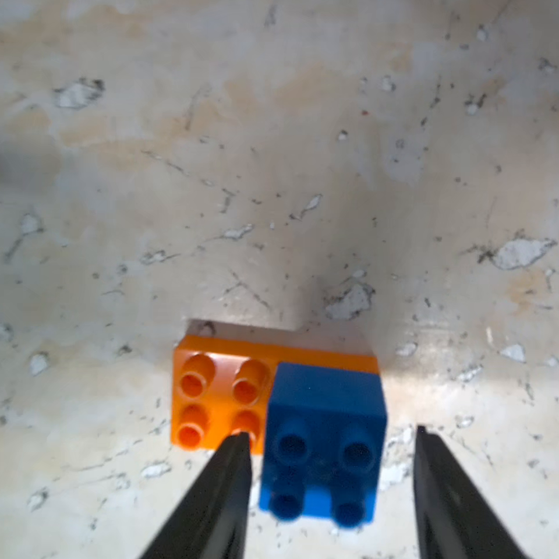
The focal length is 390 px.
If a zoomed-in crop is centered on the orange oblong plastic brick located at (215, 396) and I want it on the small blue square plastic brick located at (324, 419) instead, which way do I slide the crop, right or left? right
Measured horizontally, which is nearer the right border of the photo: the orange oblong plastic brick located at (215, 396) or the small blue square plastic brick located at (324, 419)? the small blue square plastic brick
